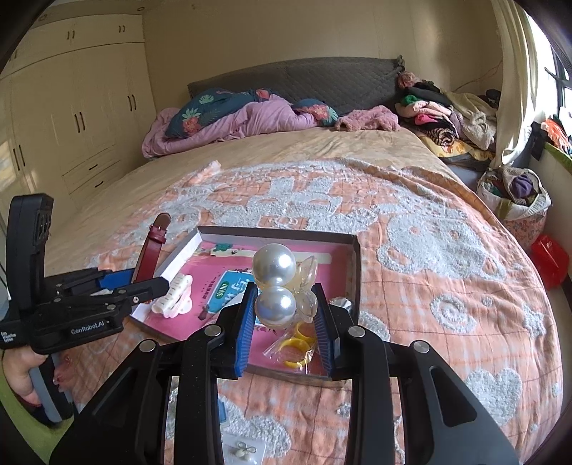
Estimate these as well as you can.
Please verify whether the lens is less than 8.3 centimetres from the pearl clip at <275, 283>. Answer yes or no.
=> No
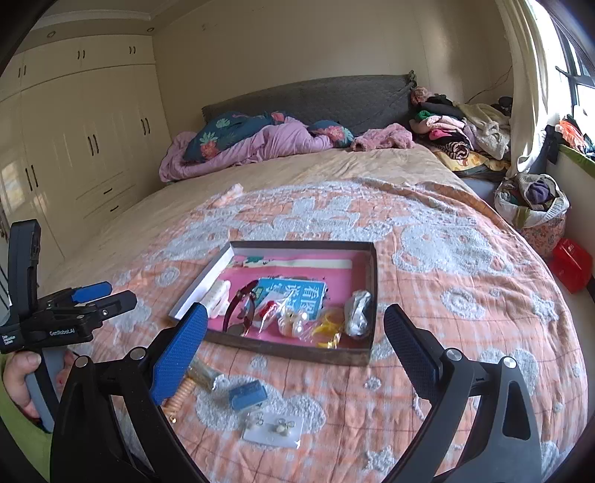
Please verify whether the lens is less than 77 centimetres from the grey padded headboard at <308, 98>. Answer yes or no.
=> No
